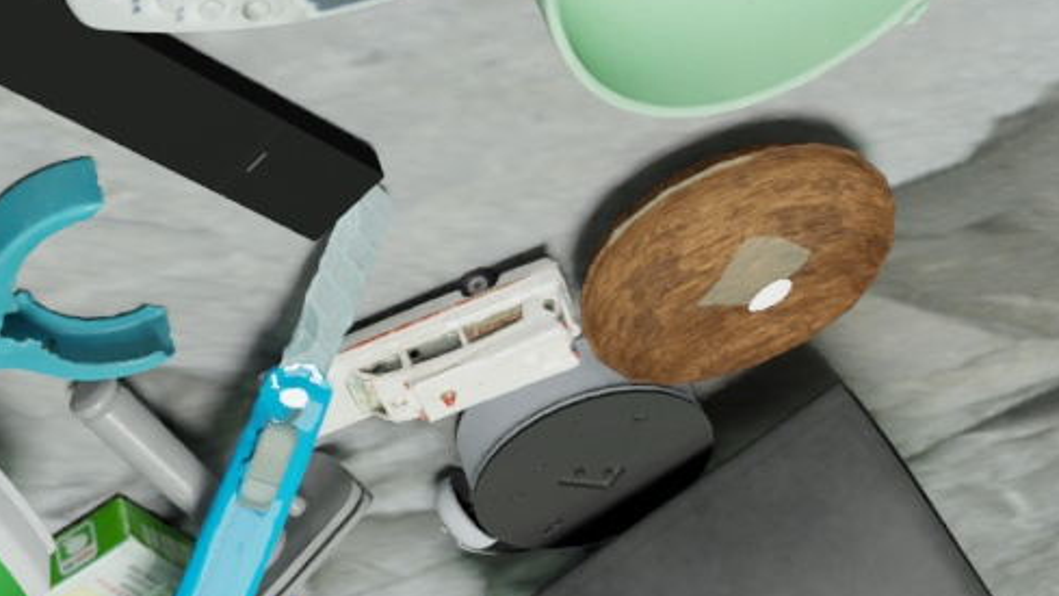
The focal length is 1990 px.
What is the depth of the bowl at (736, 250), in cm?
69.5
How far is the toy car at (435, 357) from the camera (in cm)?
70.2
